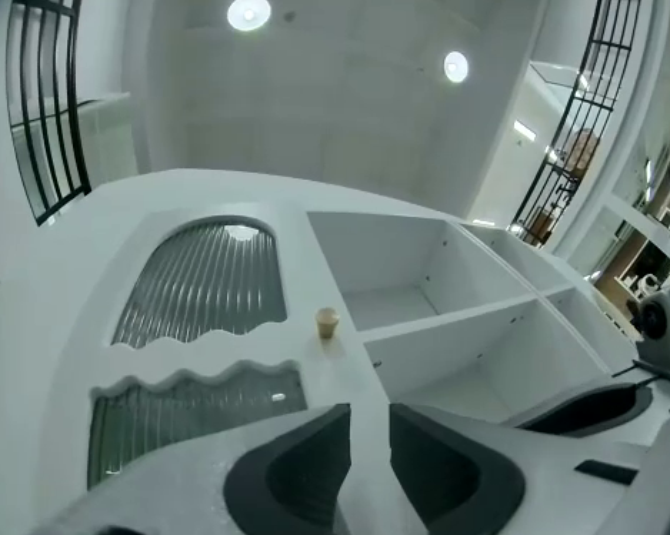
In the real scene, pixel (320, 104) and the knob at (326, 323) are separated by 13 feet, point to point.
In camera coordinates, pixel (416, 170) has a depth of 13 feet.
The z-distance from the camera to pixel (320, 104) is 11 feet.
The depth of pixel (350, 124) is 11 feet.
